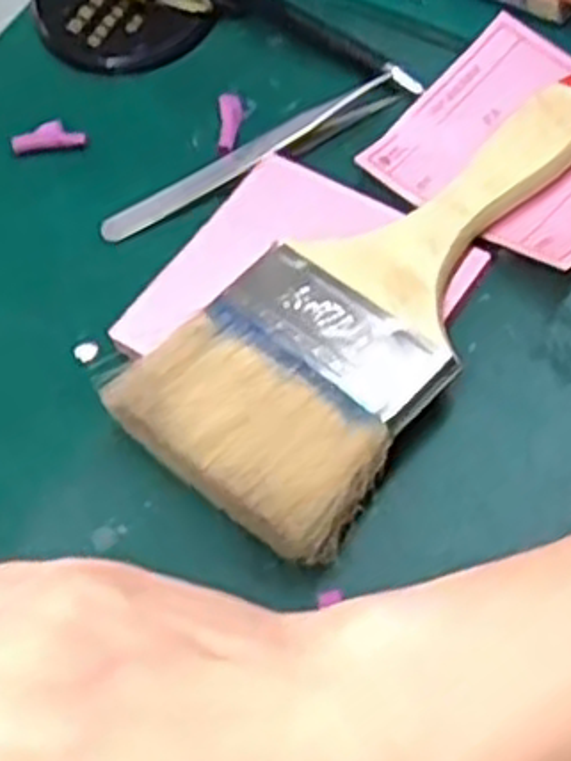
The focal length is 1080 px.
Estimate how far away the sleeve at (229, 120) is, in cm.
37.7
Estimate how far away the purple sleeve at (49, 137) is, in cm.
37.8
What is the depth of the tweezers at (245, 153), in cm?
36.6
